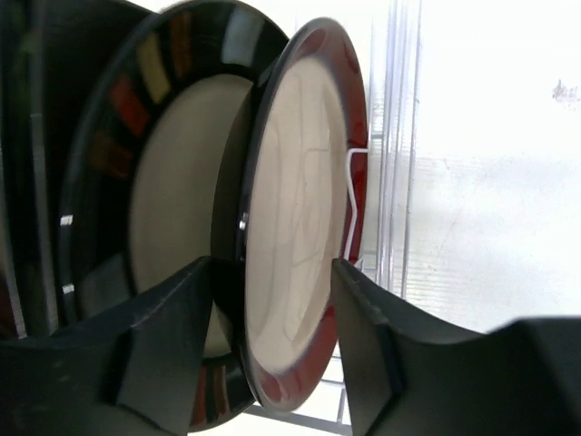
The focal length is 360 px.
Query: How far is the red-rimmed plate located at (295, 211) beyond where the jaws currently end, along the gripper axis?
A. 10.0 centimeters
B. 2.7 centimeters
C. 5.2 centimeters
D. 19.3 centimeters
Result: C. 5.2 centimeters
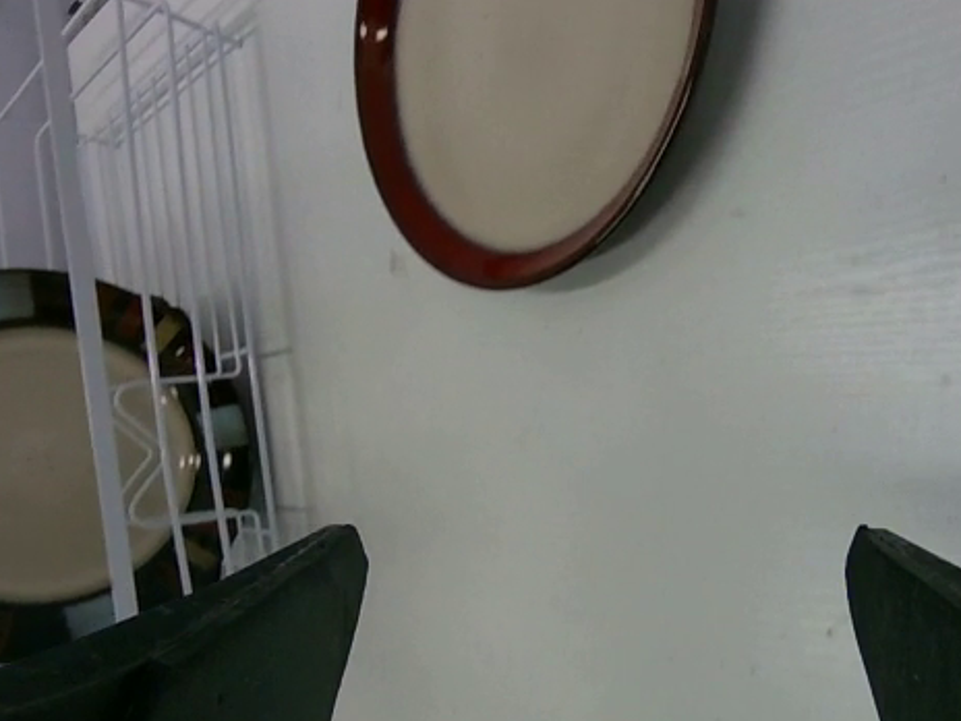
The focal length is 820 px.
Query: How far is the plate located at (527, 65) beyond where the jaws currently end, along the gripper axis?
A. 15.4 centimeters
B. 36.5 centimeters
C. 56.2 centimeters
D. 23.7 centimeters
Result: D. 23.7 centimeters
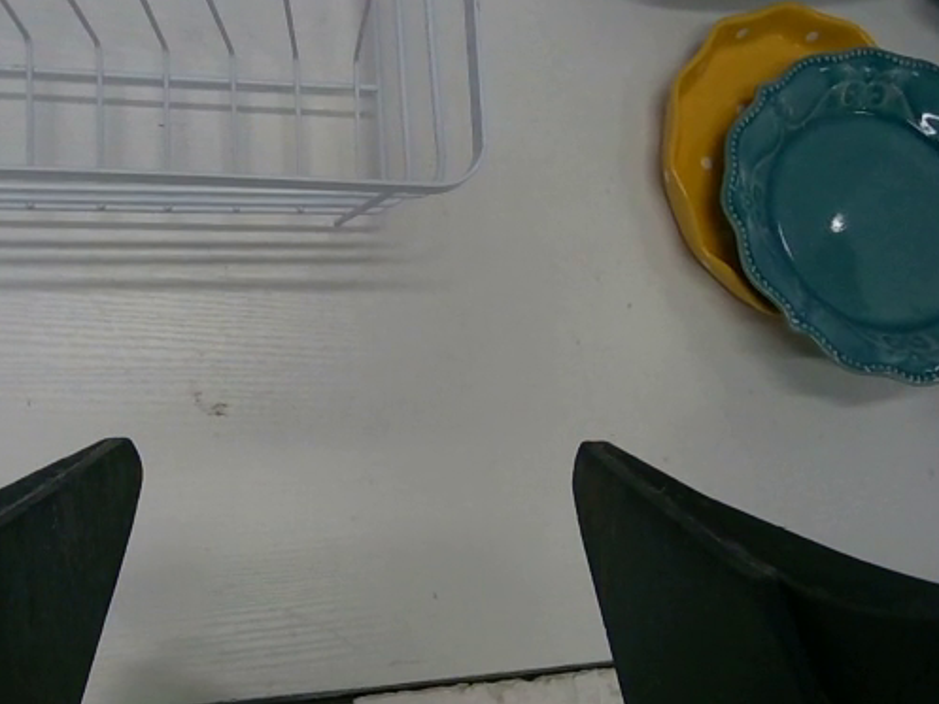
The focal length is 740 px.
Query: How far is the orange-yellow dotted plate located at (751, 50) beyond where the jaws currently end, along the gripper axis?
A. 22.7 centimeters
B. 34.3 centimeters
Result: B. 34.3 centimeters
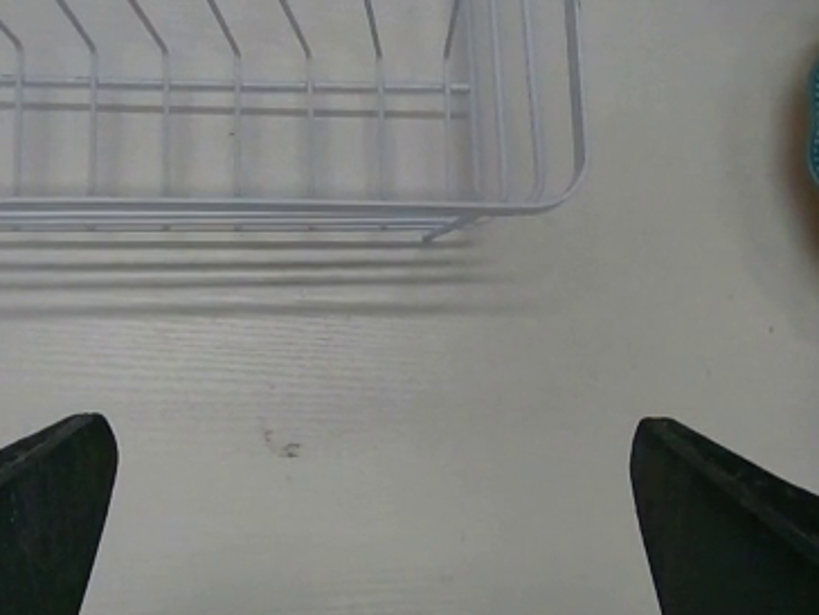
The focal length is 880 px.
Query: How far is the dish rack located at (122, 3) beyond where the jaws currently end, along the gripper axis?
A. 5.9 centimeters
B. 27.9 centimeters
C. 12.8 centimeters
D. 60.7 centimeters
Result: B. 27.9 centimeters
